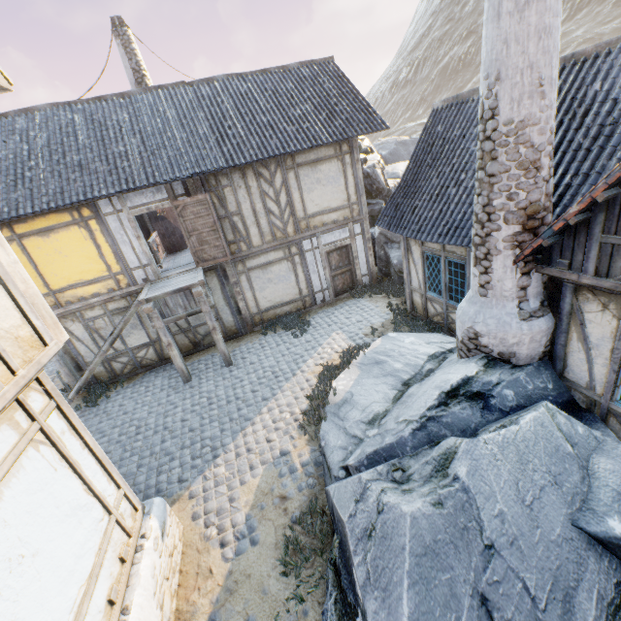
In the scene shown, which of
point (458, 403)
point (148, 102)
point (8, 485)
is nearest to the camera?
point (8, 485)

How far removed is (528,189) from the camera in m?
4.56

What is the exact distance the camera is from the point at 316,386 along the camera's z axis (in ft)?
26.6

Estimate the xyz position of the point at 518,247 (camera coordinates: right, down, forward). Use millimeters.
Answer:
(3294, -990, 4914)

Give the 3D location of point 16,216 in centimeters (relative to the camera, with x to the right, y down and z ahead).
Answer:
(-779, -248, 822)

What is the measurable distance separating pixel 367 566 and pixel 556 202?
6.32m

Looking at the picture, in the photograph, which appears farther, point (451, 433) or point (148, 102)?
point (148, 102)

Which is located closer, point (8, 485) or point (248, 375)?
point (8, 485)

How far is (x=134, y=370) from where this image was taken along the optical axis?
1123 centimetres

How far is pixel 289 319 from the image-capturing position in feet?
39.2

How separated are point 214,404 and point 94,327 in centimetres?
516

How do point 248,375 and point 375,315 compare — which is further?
point 375,315

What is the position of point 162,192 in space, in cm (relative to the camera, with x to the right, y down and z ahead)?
(-461, -368, 968)

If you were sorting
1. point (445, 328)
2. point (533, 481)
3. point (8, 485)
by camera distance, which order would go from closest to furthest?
point (8, 485) < point (533, 481) < point (445, 328)

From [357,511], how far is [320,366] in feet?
17.1

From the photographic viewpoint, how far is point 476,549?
350cm

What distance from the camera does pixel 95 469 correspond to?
435 centimetres

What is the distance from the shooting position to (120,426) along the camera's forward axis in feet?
29.0

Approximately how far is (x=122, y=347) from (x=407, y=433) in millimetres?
10078

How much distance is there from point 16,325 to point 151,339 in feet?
26.0

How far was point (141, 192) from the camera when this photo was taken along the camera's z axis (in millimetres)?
9492

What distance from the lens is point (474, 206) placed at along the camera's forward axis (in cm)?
527

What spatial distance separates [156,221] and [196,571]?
1376cm
